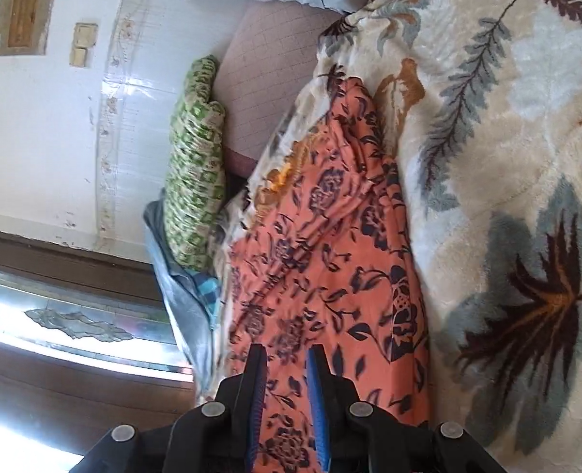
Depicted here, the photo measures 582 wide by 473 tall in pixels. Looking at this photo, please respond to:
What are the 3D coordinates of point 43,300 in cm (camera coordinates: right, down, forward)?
(-121.9, 26.9, 106.2)

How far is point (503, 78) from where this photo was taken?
0.175 metres

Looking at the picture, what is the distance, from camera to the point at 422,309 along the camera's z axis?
20.0 cm

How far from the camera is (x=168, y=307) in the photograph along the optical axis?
3.005 ft

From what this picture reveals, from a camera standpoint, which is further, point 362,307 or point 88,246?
point 88,246

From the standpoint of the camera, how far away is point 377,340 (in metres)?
0.233

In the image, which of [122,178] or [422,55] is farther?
[122,178]

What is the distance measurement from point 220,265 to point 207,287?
8.3 centimetres

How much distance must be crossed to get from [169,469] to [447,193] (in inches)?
8.56

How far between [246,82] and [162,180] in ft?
2.370

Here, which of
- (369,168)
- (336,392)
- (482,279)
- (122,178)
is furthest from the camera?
(122,178)

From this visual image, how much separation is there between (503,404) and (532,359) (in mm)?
34

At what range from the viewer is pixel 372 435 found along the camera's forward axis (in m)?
0.062

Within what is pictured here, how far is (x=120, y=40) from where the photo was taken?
0.707 meters

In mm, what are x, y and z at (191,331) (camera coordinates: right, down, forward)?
(-307, 287, 841)

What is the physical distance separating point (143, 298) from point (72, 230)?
0.590 metres

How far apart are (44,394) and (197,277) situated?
3.081 ft

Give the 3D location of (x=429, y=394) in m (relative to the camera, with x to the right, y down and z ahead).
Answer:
(0.101, 0.109, 0.174)

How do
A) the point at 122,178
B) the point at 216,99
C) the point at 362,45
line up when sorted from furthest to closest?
the point at 122,178 > the point at 216,99 > the point at 362,45

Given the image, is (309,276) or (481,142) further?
(309,276)

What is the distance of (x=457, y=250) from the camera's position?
0.171 m

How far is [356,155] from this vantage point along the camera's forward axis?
13.02 inches

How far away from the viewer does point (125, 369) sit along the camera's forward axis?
3.605 ft
